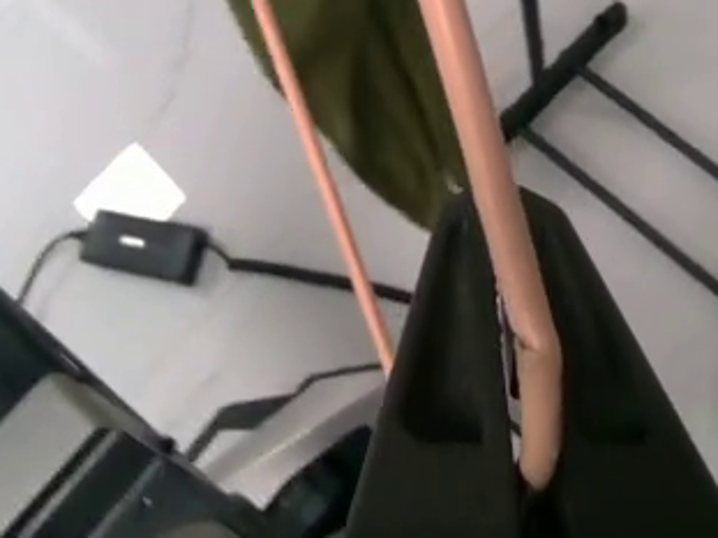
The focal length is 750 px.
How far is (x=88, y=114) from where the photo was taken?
4.793ft

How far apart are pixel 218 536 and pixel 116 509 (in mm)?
65

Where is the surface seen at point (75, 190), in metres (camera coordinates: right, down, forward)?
(-0.522, -0.149, 1.426)

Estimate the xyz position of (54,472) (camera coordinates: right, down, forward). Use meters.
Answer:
(-0.174, 0.116, 0.452)

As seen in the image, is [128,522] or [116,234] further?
[116,234]

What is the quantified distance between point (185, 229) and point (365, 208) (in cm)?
31.9

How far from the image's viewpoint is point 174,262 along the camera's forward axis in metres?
1.312

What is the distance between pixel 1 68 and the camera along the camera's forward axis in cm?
153.5

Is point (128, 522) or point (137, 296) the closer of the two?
point (128, 522)

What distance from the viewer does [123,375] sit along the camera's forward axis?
4.300 ft

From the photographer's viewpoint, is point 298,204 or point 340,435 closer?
point 340,435

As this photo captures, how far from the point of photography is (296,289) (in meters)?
1.264

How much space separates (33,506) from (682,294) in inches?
36.72

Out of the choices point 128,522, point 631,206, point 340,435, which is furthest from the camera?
point 631,206

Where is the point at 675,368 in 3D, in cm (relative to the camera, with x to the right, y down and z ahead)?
(46.9, 14.7, 106.6)

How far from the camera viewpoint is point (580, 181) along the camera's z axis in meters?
1.160

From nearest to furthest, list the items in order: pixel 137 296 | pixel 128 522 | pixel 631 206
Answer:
pixel 128 522, pixel 631 206, pixel 137 296

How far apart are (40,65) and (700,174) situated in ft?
4.131

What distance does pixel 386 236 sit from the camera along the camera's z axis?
1247mm

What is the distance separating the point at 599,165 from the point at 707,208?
0.182 m

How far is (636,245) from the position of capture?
3.680ft

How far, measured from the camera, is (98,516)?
0.458 metres

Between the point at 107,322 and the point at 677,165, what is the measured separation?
3.271ft
